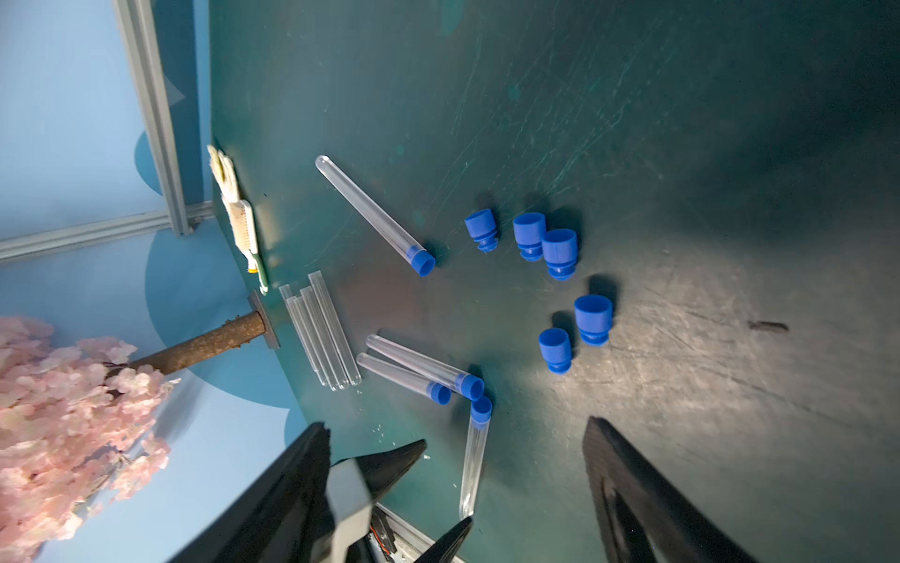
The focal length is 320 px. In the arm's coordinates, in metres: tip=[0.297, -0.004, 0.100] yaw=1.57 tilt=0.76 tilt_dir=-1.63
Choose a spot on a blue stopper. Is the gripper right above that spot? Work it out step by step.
Blue stopper: pixel (554, 343)
Spot straight below the gripper: (572, 324)
Error right in the image ≈ -0.007 m
Error up in the image ≈ -0.016 m
Image right, in the arm's axes = (cos(yaw), sin(yaw)) = (cos(1.57), sin(1.57)) = (0.001, 1.000)
Image up, in the arm's axes = (-sin(yaw), cos(yaw)) = (-1.000, 0.001)
Move = error right × image right + error up × image up = -0.007 × (0.001, 1.000) + (-0.016) × (-1.000, 0.001) = (0.016, -0.007) m
Target = tip + move = (0.297, -0.004) + (0.016, -0.007) = (0.313, -0.011) m
Distance to move = √(0.016² + (-0.007)²) = 0.017 m
Lined up (within 0.02 m)? 0.017 < 0.02, so yes
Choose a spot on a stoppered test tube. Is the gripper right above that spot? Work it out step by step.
Stoppered test tube: pixel (408, 247)
Spot straight below the gripper: (572, 324)
Error right in the image ≈ -0.128 m
Error up in the image ≈ 0.000 m
Image right, in the arm's axes = (cos(yaw), sin(yaw)) = (cos(1.57), sin(1.57)) = (0.001, 1.000)
Image up, in the arm's axes = (-sin(yaw), cos(yaw)) = (-1.000, 0.001)
Move = error right × image right + error up × image up = -0.128 × (0.001, 1.000) + 0.000 × (-1.000, 0.001) = (0.000, -0.128) m
Target = tip + move = (0.297, -0.004) + (0.000, -0.128) = (0.297, -0.132) m
Distance to move = √(0.000² + (-0.128)²) = 0.128 m
Lined up (within 0.02 m)? 0.128 ≥ 0.02, so no
